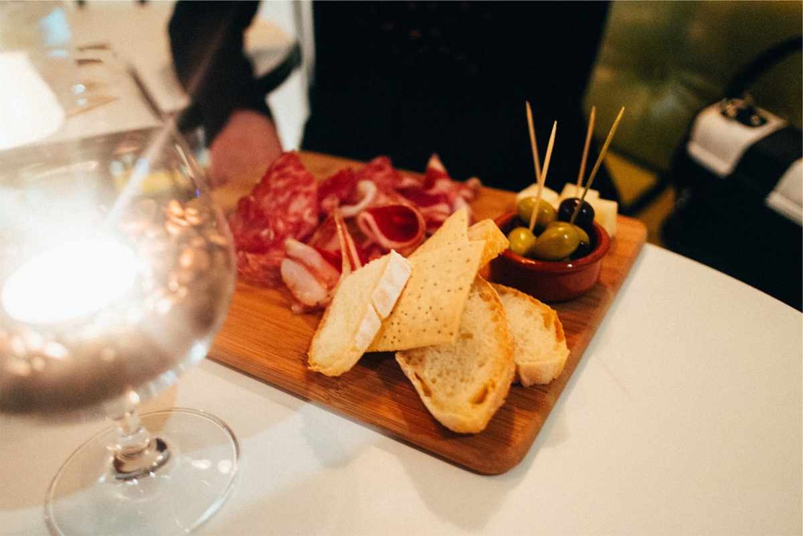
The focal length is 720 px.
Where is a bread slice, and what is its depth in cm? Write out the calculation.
Position in the image: (466, 365)
Endpoints: (444, 424), (494, 291)
Apparent span = √((494 − 444)² + (424 − 291)²) = 142 px
Physical span ≈ 8.1 cm
Depth = focal length × physical span ÷ apparent span = 720 × 8.1 ÷ 142 = 41.1 cm
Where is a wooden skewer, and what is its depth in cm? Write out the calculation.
Position in the image: (598, 163)
Endpoints: (571, 222), (623, 106)
Apparent span = √((623 − 571)² + (222 − 106)²) = 127 px
Physical span ≈ 7.7 cm
Depth = focal length × physical span ÷ apparent span = 720 × 7.7 ÷ 127 = 43.7 cm
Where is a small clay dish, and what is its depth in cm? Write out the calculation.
Position in the image: (549, 270)
Endpoints: (490, 265), (599, 270)
Apparent span = √((599 − 490)² + (270 − 265)²) = 109 px
Physical span ≈ 7.2 cm
Depth = focal length × physical span ÷ apparent span = 720 × 7.2 ÷ 109 = 47.6 cm
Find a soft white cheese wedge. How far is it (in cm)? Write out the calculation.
Position in the image: (357, 314)
Endpoints: (318, 370), (398, 254)
Apparent span = √((398 − 318)² + (370 − 254)²) = 141 px
Physical span ≈ 8.4 cm
Depth = focal length × physical span ÷ apparent span = 720 × 8.4 ÷ 141 = 42.9 cm
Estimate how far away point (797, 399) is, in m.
0.42
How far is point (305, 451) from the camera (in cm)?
39.8
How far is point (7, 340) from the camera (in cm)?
30.5
